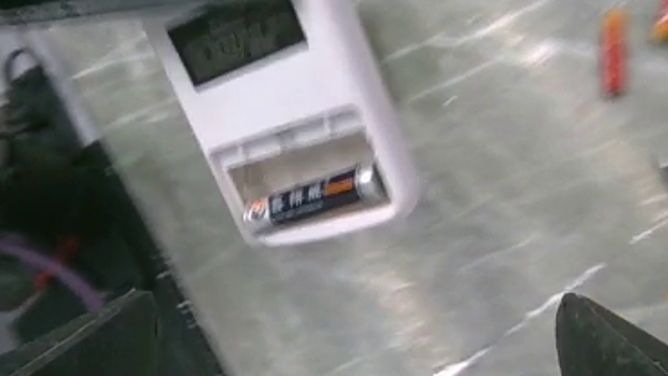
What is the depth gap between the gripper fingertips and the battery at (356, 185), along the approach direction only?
4.3 centimetres

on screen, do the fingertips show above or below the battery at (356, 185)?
below

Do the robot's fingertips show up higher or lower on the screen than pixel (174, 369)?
higher

